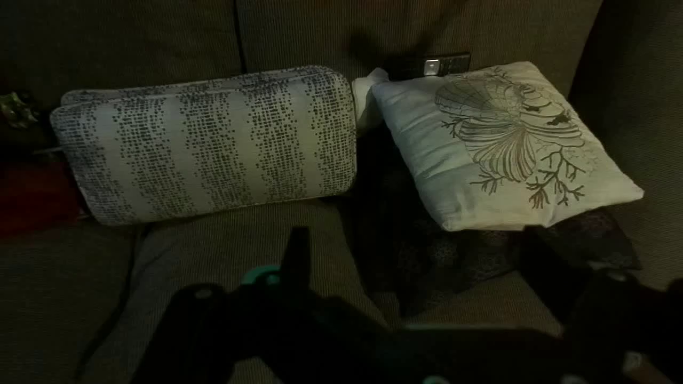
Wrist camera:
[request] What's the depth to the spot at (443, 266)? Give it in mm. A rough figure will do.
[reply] Estimated at 766 mm.
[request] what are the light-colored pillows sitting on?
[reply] A couch
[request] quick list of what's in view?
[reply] A couch with a couple of light patterned pillows, a dark patterned fabric item, a remote-like object, something red at the left edge, and the dark gripper in front.
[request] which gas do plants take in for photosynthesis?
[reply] Carbon dioxide
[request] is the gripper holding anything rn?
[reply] Nothing that I can see
